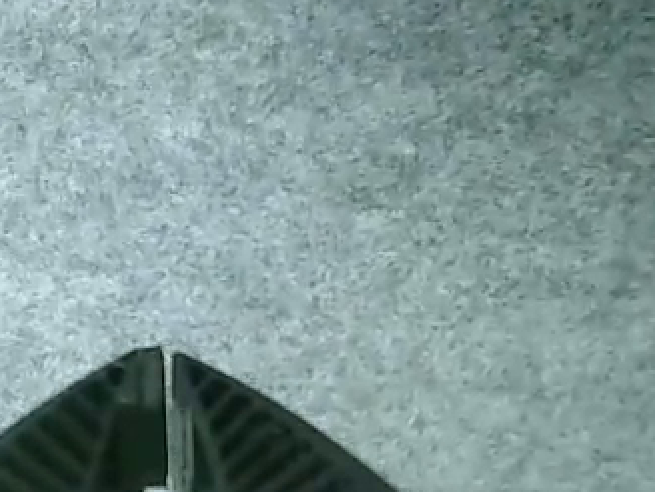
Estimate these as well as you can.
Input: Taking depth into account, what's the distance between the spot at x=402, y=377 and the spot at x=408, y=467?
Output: Around 0.025 meters
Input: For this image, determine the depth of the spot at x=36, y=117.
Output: Around 0.206 meters
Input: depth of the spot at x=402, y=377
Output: Around 0.229 meters
